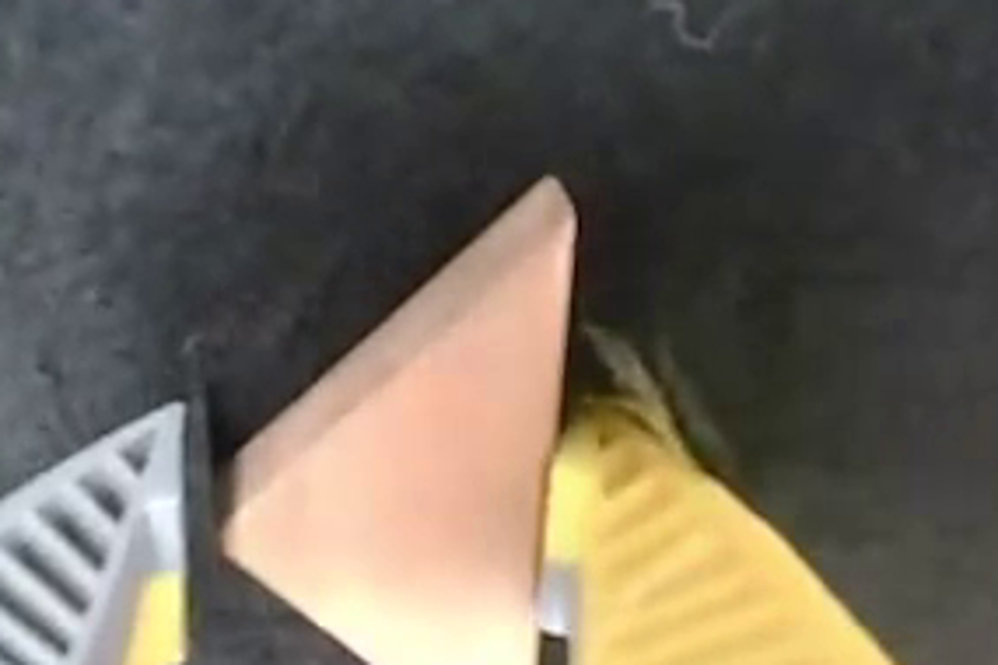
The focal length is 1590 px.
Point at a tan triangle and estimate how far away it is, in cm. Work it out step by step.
Pixel: (418, 467)
Edges: (242, 450), (545, 478)
Span in pixels = √((545 − 242)² + (478 − 450)²) = 304 px
Real span ≈ 2.1 cm
Distance from the camera = focal length × real span ÷ span in pixels = 1590 × 2.1 ÷ 304 = 11.0 cm
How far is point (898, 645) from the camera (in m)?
0.124
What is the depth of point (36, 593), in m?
0.101
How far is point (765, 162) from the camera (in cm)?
10.7
